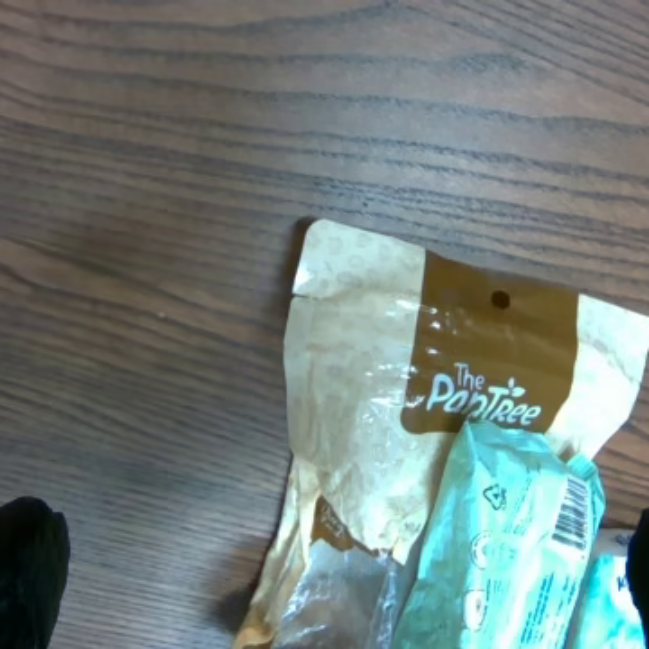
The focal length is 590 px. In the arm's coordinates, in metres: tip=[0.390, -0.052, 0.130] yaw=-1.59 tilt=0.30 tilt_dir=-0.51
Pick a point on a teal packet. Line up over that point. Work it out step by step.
Teal packet: at (518, 511)
Going straight down, the gripper lands at: (294, 366)
Gap right in the picture ≈ 0.075 m
Gap up in the picture ≈ -0.049 m
Picture right, in the arm's axes = (cos(yaw), sin(yaw)) = (cos(-1.59), sin(-1.59)) = (-0.019, -1.000)
Picture up, in the arm's axes = (-sin(yaw), cos(yaw)) = (1.000, -0.019)
Move = gap right × picture right + gap up × picture up = 0.075 × (-0.019, -1.000) + (-0.049) × (1.000, -0.019) = (-0.050, -0.074) m
Goal = tip + move = (0.390, -0.052) + (-0.050, -0.074) = (0.340, -0.126) m
Length of the move = √((-0.050)² + (-0.074)²) = 0.089 m
Lined up before moving (within 0.02 m)? 0.089 ≥ 0.02, so no
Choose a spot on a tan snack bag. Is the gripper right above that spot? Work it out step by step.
Tan snack bag: at (435, 341)
Going straight down, the gripper lands at: (294, 366)
Gap right in the picture ≈ 0.048 m
Gap up in the picture ≈ 0.009 m
Picture right, in the arm's axes = (cos(yaw), sin(yaw)) = (cos(-1.59), sin(-1.59)) = (-0.019, -1.000)
Picture up, in the arm's axes = (-sin(yaw), cos(yaw)) = (1.000, -0.019)
Move = gap right × picture right + gap up × picture up = 0.048 × (-0.019, -1.000) + 0.009 × (1.000, -0.019) = (0.008, -0.048) m
Goal = tip + move = (0.390, -0.052) + (0.008, -0.048) = (0.398, -0.100) m
Length of the move = √(0.008² + (-0.048)²) = 0.049 m
Lined up (within 0.02 m)? 0.049 ≥ 0.02, so no
